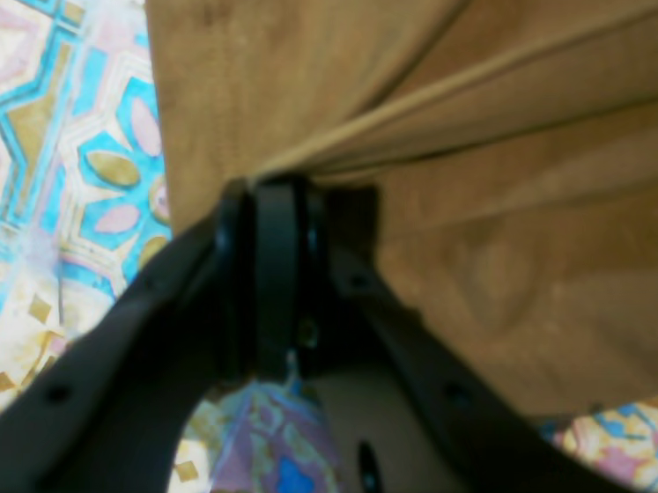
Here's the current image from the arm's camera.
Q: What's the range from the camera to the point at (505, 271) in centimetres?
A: 14.1 cm
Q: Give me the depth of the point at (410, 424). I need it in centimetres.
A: 6.7 cm
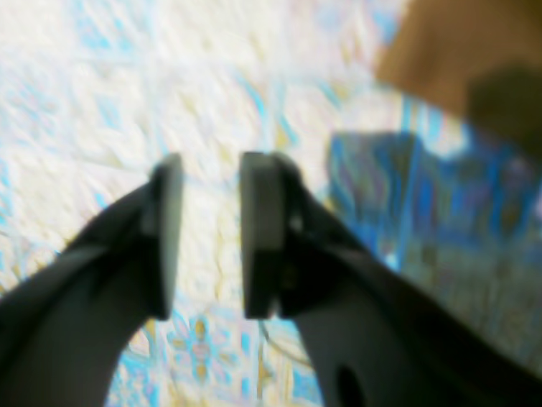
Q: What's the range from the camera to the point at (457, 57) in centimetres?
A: 20.9 cm
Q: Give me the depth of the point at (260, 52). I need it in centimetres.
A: 24.4 cm
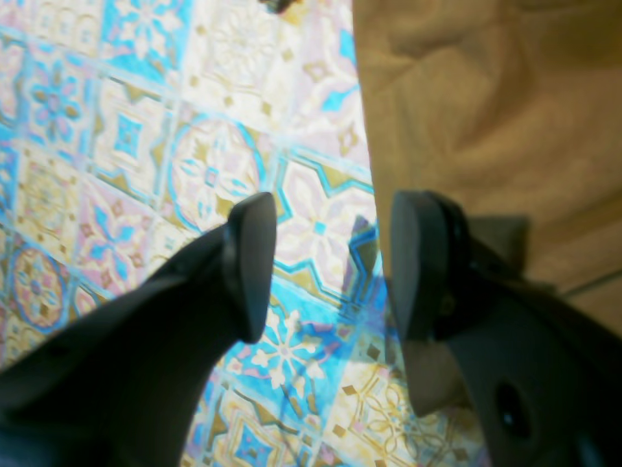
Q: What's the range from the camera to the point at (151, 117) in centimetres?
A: 28.1 cm
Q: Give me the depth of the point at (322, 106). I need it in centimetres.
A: 21.6 cm
